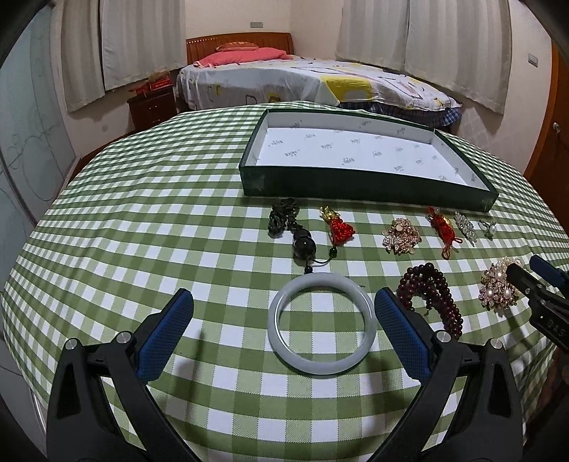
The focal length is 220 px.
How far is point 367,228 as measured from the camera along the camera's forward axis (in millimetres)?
188

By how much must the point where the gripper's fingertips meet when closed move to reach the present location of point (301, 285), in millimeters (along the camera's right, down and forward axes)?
(11, 3, 15)

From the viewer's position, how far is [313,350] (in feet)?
0.387

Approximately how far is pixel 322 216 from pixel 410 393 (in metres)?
0.162

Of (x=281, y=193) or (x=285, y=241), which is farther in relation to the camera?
(x=281, y=193)

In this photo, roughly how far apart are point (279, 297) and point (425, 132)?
410 millimetres

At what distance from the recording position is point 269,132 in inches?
13.38

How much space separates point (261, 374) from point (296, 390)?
23mm

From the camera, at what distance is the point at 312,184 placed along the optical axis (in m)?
0.205

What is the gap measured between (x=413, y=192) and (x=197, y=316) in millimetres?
227

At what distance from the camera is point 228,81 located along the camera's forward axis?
0.913 m

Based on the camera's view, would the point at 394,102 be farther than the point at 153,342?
Yes

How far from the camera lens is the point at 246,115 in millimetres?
419

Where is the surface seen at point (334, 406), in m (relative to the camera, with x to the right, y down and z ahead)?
(0.028, 0.100, 0.091)

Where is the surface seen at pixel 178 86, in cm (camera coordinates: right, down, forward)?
(-111.2, -149.7, 173.2)

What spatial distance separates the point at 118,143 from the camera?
1.263ft

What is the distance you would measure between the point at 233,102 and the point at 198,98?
684 mm

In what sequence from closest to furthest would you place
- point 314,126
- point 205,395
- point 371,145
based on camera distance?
1. point 205,395
2. point 371,145
3. point 314,126

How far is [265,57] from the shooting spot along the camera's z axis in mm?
1640

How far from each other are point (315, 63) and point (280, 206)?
5.095 feet

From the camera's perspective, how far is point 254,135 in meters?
0.256

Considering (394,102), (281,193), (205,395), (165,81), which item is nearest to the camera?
(205,395)

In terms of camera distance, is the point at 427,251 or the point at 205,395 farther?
the point at 427,251

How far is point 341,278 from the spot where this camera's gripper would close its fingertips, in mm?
42

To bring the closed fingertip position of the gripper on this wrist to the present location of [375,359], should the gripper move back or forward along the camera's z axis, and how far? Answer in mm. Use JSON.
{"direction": "back", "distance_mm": 20}

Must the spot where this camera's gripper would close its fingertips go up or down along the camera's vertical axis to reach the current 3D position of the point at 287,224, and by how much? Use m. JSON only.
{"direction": "up", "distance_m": 0.039}

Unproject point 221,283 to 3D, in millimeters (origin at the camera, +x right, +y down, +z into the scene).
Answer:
(-46, 39, 152)
